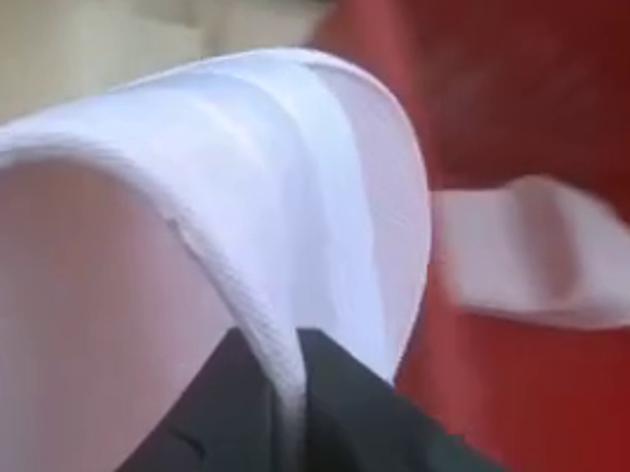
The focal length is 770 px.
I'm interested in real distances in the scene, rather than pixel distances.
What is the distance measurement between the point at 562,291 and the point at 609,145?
0.394 feet

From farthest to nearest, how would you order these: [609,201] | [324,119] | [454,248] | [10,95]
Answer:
[609,201], [454,248], [10,95], [324,119]

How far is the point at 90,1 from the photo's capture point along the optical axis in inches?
19.69

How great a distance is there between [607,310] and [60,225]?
18.63 inches

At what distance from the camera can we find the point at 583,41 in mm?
466

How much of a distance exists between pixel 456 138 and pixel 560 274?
113 millimetres

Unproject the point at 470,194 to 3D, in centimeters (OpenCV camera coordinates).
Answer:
(10.6, -2.9, 55.9)

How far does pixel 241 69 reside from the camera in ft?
0.52

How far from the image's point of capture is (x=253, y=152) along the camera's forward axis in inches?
5.11

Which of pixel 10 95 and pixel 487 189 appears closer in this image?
pixel 10 95

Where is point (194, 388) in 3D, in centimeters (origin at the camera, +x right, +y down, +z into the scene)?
(-1.4, 1.7, 8.5)

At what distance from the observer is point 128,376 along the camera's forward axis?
5.48 inches

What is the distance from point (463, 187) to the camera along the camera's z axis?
57.9 cm

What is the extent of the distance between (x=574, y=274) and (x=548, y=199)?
0.06 meters

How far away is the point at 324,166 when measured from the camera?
0.522 feet

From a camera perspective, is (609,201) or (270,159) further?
(609,201)

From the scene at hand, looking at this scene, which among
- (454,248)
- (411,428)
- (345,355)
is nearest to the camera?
(411,428)

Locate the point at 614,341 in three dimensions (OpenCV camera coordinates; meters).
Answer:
(0.218, 0.078, 0.604)

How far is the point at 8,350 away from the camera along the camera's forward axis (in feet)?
0.44

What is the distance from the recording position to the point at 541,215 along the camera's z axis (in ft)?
1.80

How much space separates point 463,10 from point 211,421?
382 millimetres

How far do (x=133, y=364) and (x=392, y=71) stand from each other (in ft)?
0.65

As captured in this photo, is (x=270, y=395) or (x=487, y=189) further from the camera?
(x=487, y=189)
